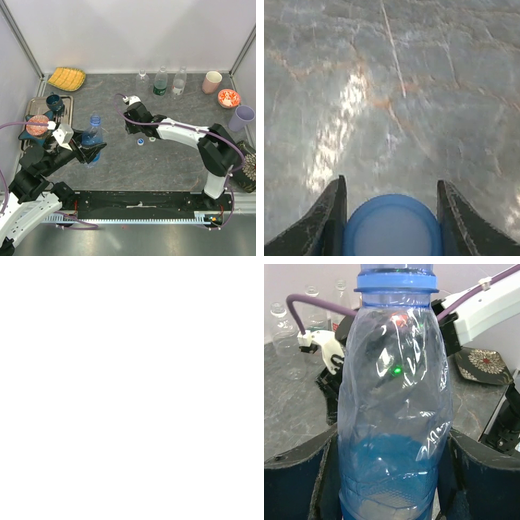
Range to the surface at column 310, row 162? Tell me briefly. 23.3 centimeters.
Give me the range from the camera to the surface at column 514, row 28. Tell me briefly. Maybe 21.1 centimeters.
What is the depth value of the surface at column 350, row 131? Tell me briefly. 22.8 centimeters or so.
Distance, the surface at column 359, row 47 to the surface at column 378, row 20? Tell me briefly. That's roughly 1.7 centimeters.
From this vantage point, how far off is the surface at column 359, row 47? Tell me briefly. It's 22.5 centimeters away.
